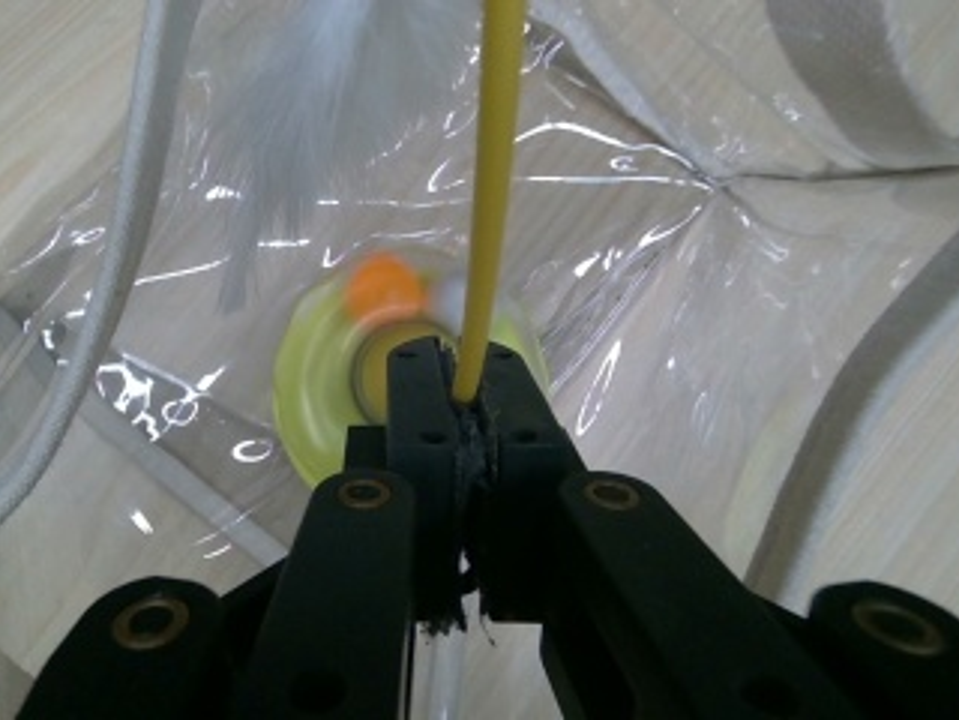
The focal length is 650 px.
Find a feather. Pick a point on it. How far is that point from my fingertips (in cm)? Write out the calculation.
Where the fingertips would meet: at (448, 403), depth: about 11.4 cm
Feather: at (355, 67), depth: about 27.2 cm
Forward = object depth - fingertip depth = 27.2 - 11.4 = 15.8 cm
Right of the fingertips: about -2.5 cm
Down from the fingertips: about -13.0 cm
Distance = sqrt(forward^2 + right^2 + down^2) = sqrt(15.8^2 + (-2.5)^2 + (-13.0)^2) = 20.6 cm
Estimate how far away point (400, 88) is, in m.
0.273
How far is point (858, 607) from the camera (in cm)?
5.9
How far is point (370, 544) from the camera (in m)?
0.066
